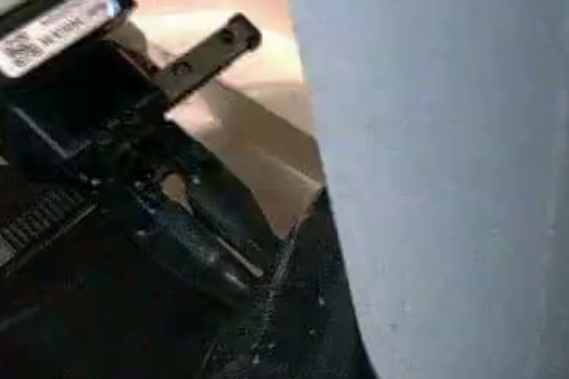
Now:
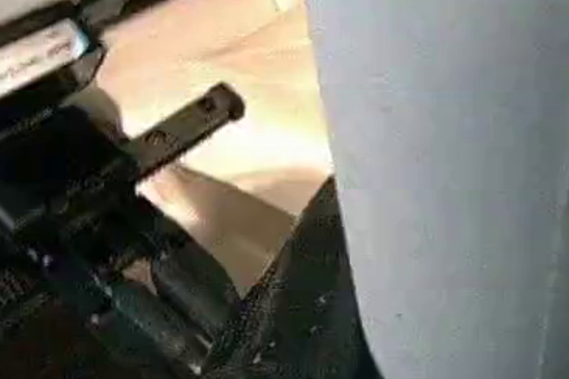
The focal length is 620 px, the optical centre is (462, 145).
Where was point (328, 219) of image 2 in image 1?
on the gripper
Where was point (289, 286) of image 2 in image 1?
on the gripper
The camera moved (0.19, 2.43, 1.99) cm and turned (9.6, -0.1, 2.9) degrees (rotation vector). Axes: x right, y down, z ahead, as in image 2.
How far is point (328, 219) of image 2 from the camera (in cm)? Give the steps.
Match in image 1: it moves with the camera, so can't triangulate
Depth by eye: about 8.0 cm
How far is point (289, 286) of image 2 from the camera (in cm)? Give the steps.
Match in image 1: it moves with the camera, so can't triangulate
Depth by eye: about 7.2 cm
